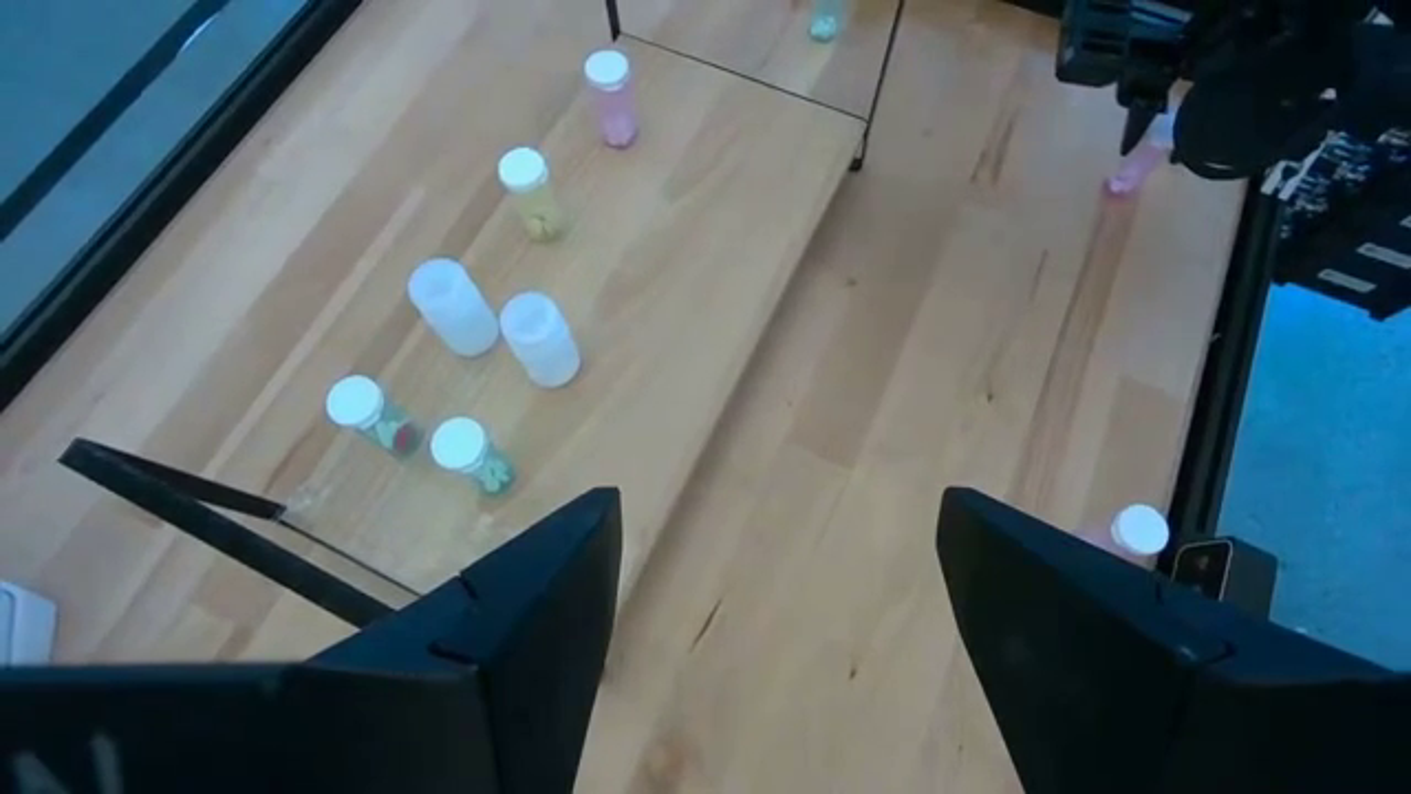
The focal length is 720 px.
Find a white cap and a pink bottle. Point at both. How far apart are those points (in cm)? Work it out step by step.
White cap: at (356, 404), depth ≈ 35.8 cm
Pink bottle: at (1149, 164), depth ≈ 54.0 cm
Gap in the image plane ≈ 54.5 cm
Depth gap = 54.0 - 35.8 = 18.2 cm
Distance = √(gap in the image plane² + depth gap²) = √(54.5² + 18.2²) = 57.5 cm
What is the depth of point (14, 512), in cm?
44.4
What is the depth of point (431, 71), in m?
0.572
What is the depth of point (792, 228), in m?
0.468
